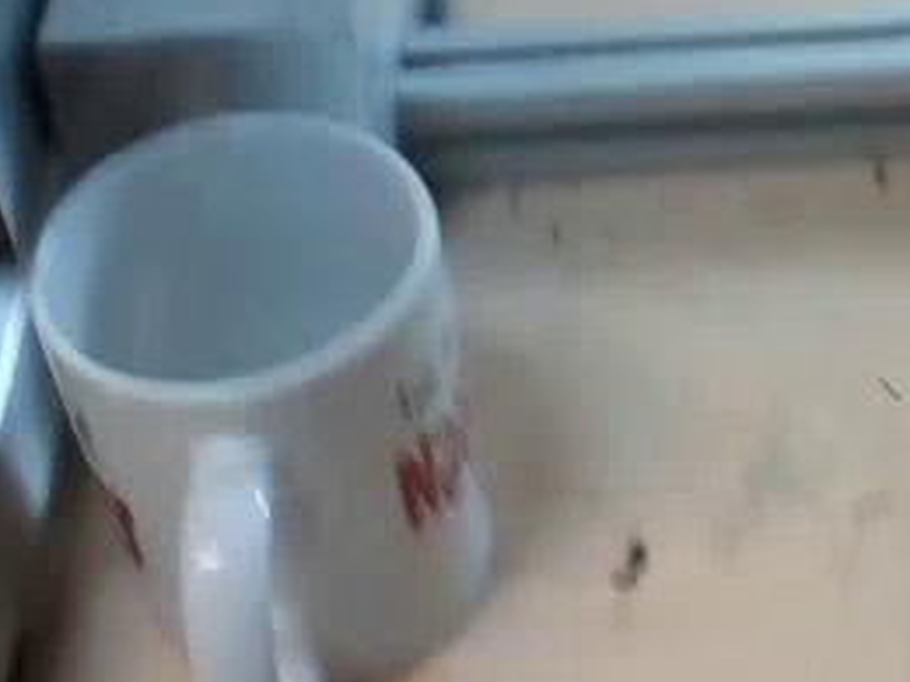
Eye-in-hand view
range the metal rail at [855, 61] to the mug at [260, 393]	21.5 centimeters
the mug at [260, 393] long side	12.5 centimeters
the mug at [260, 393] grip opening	7.3 centimeters
